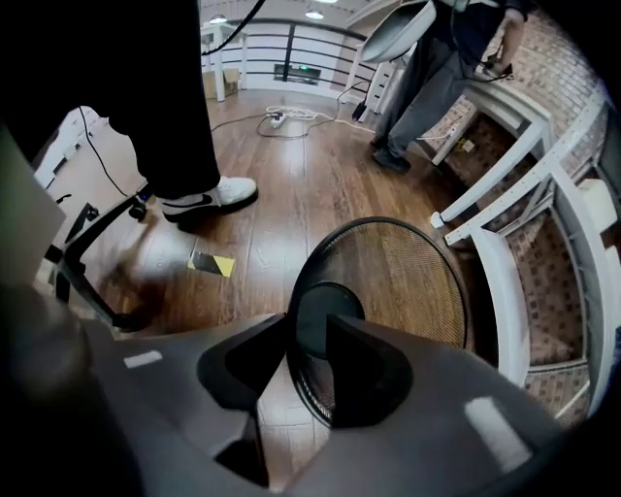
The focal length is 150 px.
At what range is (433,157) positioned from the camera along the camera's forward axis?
3.498 feet

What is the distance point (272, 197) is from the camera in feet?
1.620

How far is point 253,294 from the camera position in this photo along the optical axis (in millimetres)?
347

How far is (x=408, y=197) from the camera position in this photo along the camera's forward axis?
655 mm

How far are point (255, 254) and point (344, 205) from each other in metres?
0.366

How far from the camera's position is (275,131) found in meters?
0.721

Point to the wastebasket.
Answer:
(408, 282)

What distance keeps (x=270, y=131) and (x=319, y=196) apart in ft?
1.919

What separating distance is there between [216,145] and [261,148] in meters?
0.258

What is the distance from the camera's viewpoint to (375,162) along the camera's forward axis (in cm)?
74.4

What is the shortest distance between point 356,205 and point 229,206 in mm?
468

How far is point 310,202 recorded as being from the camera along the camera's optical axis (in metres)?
0.512

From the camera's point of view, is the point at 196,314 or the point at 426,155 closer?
the point at 196,314

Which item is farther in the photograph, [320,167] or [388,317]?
[320,167]

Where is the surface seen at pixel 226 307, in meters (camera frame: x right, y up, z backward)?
(-0.207, -0.156, -0.319)

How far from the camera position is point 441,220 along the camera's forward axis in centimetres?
59.4

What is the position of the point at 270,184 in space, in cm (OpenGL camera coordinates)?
(-14.9, 22.6, -52.0)

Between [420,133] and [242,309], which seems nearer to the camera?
[242,309]
